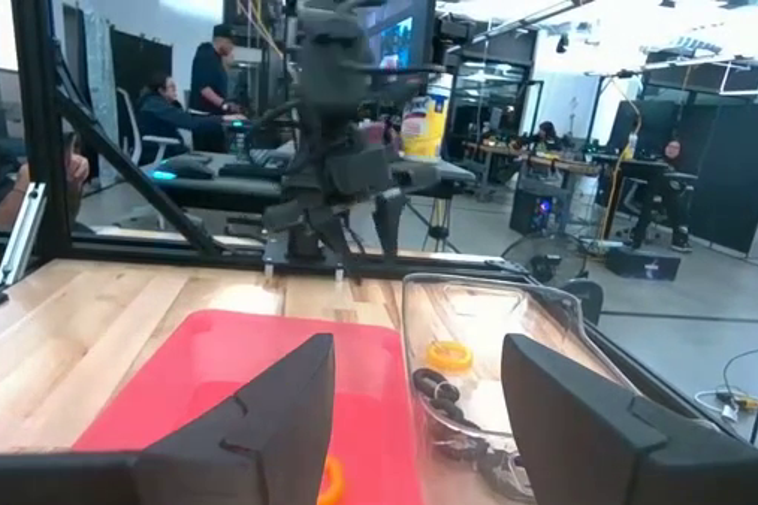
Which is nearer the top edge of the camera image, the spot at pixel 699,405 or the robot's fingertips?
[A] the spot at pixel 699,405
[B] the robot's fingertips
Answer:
[B]
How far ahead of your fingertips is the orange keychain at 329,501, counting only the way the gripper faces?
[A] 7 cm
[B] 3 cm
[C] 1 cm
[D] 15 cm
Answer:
[D]
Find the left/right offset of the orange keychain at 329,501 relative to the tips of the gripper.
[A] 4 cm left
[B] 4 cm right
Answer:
[A]
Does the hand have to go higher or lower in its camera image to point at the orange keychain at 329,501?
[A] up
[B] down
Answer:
[B]
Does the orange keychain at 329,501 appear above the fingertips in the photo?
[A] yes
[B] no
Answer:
[B]
